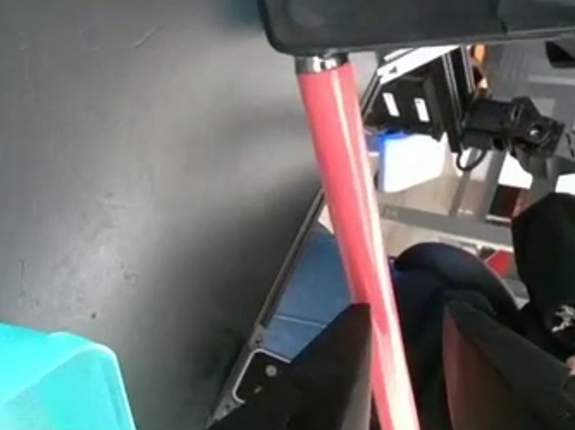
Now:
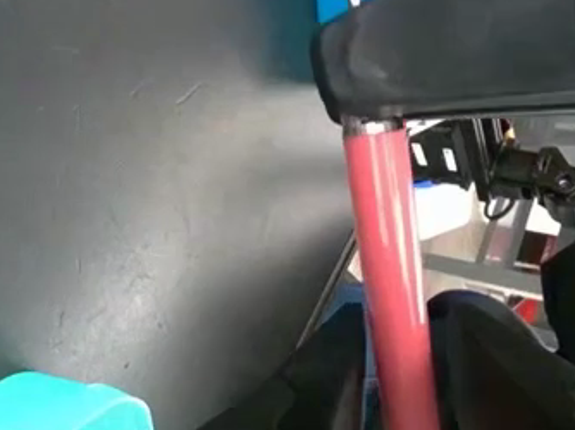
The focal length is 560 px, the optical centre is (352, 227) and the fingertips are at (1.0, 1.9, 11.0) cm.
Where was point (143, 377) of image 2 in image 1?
[111, 327]
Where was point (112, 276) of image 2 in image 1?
[74, 224]
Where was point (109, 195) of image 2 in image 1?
[66, 141]
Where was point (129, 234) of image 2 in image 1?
[90, 182]
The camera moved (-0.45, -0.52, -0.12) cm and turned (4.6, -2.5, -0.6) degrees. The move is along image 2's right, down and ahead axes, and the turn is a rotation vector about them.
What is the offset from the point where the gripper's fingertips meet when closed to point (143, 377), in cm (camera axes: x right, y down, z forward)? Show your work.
Same point in image 1: (111, 327)
Lens distortion: small
With the camera's turn undone = (111, 327) rotated by (-4.6, 2.5, 0.6) degrees = (134, 370)
Shift in x = 134 - 143 = -9 px, too small to triangulate
Depth ~ 32.5 cm
Right of the camera = (x - centre x) * depth / focal length = (143 - 352) * 32.5 / 560 = -12.1 cm
Down from the camera = (y - centre y) * depth / focal length = (377 - 227) * 32.5 / 560 = 8.7 cm
Offset = (right, down, depth) - fingertips = (-12.1, 8.7, 32.5) - (1.0, 1.9, 11.0) = (-13.1, 6.8, 21.5) cm
Would closing now pinch that exact spot? no
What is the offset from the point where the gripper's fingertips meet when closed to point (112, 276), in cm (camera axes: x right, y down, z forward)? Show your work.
Same point in image 1: (74, 224)
Lens distortion: small
With the camera's turn undone = (74, 224) rotated by (-4.6, 2.5, 0.6) degrees = (103, 266)
Shift in y = 266 - 276 = -10 px
Pixels from centre = 266 - 227 = 39 px
Depth = (focal length * move down - pixels from centre * move ahead) / shift = (560 * (-0.52) - 39 * (-0.12)) / (-10) = (-291.2 - (-4.68)) / (-10) = -286.52 / (-10) = 28.7 cm
Right of the camera = (x - centre x) * depth / focal length = (112 - 352) * 28.7 / 560 = -12.3 cm
Down from the camera = (y - centre y) * depth / focal length = (276 - 227) * 28.7 / 560 = 2.5 cm
Offset = (right, down, depth) - fingertips = (-12.3, 2.5, 28.7) - (1.0, 1.9, 11.0) = (-13.3, 0.6, 17.7) cm
Would closing now pinch that exact spot? no
